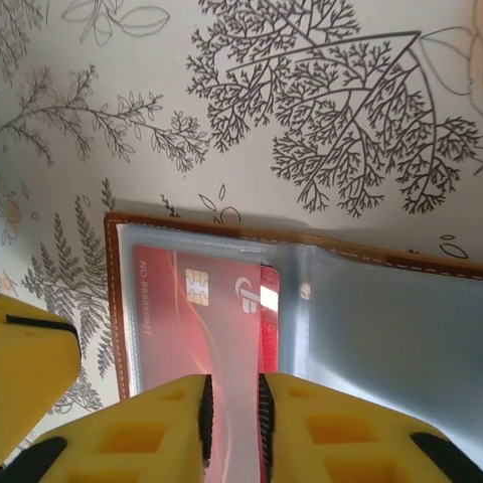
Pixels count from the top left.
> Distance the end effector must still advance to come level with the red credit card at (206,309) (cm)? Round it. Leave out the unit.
3
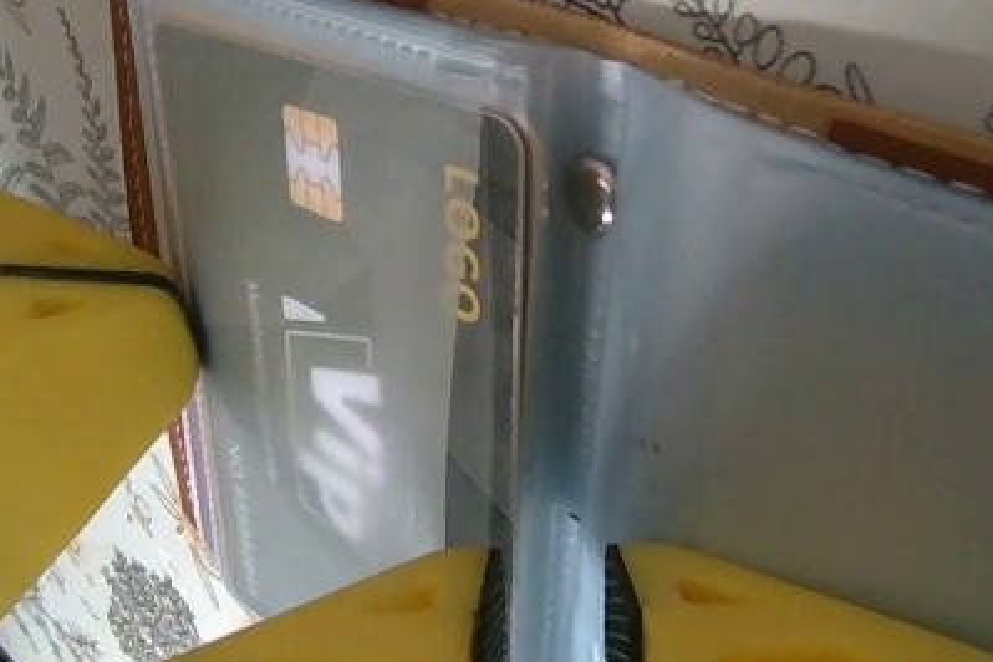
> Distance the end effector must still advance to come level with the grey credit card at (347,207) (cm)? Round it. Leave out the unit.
2
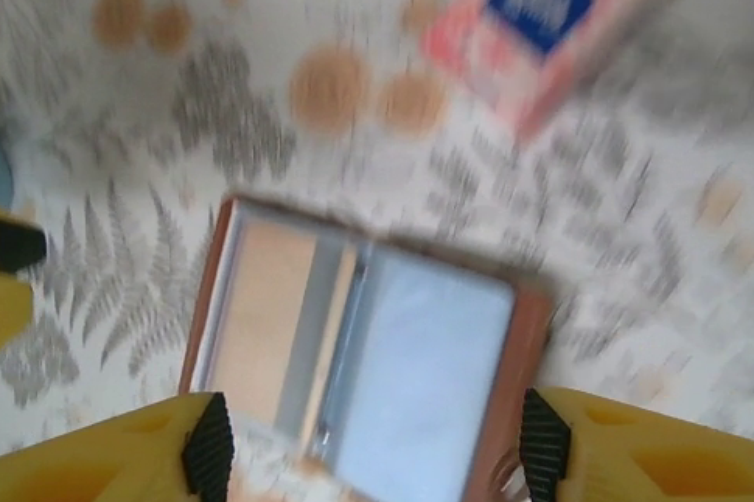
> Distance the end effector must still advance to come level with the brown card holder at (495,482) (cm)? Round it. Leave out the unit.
8
